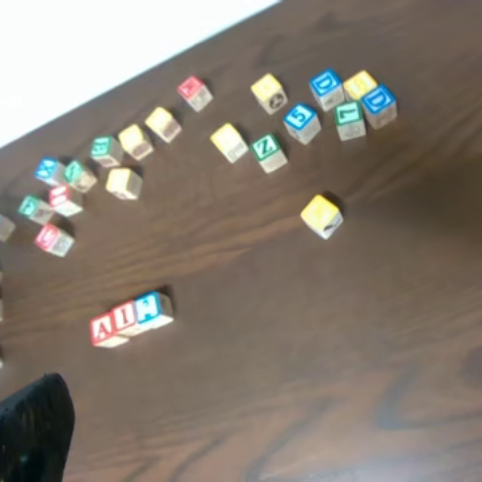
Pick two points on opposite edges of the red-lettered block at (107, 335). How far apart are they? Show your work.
True size: about 3.8 cm
Edges: (98, 316), (113, 346)
Apparent size = sqrt((113 - 98)^2 + (346 - 316)^2) = 34 px
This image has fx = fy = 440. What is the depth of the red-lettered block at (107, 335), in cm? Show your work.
Depth = focal length * true size / apparent size = 440 * 3.8 / 34 = 49.2 cm
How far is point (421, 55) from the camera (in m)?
0.525
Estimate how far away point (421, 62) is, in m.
0.522
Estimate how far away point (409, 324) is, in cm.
42.1
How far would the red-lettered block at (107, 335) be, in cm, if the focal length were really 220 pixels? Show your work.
Depth = focal length * true size / apparent size = 220 * 3.8 / 34 = 24.6 cm
